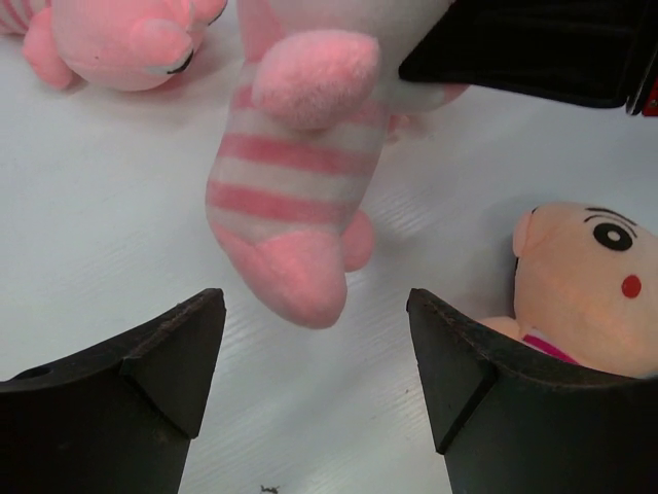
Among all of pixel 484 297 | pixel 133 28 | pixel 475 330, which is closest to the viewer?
pixel 475 330

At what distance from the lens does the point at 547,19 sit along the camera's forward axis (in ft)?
0.419

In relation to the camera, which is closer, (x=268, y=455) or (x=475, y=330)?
(x=475, y=330)

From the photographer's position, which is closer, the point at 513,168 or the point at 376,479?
the point at 376,479

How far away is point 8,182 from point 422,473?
0.374 m

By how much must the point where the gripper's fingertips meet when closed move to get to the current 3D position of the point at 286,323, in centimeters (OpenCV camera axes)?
(-2.8, 3.6, 14.6)

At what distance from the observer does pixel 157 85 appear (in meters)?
0.305

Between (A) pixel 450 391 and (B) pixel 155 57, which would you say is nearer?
(A) pixel 450 391

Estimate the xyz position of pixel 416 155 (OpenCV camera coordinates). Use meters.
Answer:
(0.070, -0.080, 0.331)

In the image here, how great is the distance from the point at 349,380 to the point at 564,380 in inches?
9.34

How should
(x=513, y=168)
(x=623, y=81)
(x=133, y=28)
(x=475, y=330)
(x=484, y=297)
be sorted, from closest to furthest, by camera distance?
1. (x=475, y=330)
2. (x=623, y=81)
3. (x=133, y=28)
4. (x=484, y=297)
5. (x=513, y=168)

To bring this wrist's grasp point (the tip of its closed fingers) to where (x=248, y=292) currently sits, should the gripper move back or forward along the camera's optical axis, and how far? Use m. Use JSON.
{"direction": "forward", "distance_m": 0.149}

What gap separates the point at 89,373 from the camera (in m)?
0.074

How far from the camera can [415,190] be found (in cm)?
32.5

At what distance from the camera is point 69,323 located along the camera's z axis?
285 millimetres

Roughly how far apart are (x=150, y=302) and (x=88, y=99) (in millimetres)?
176

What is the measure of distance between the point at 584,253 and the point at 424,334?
158 millimetres

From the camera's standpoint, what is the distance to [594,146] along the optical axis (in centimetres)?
34.4

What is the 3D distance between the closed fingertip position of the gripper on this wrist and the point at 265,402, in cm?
16.5

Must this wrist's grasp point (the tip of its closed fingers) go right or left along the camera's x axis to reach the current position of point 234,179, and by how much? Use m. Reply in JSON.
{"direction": "left", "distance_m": 0.027}

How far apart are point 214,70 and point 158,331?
0.298 m

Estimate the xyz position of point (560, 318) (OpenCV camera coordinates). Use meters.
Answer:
(0.134, 0.038, 0.233)

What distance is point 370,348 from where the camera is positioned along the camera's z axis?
29.5cm

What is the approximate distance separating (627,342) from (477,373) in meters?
0.190

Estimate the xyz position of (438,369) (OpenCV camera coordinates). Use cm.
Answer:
(3.0, 3.3, 11.3)

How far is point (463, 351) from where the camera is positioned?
9.2 cm

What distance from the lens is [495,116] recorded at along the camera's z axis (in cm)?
34.4
